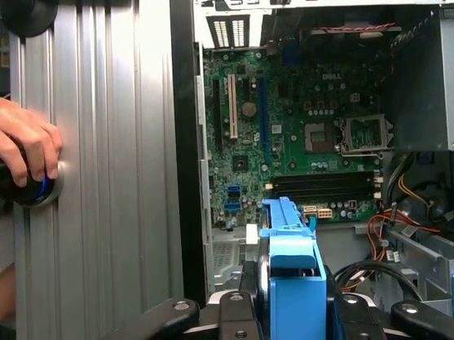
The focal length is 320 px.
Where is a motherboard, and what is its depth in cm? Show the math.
Pixel: (297, 131)
Endpoints: (295, 65), (301, 211)
Size in pixels = √((301 − 295)² + (211 − 65)²) = 146 px
Physical size ≈ 20.2 cm
Depth = focal length × physical size / size in pixels = 320 × 20.2 / 146 = 44.3 cm
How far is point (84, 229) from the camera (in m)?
0.45
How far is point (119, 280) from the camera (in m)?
0.45
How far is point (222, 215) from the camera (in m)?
0.44
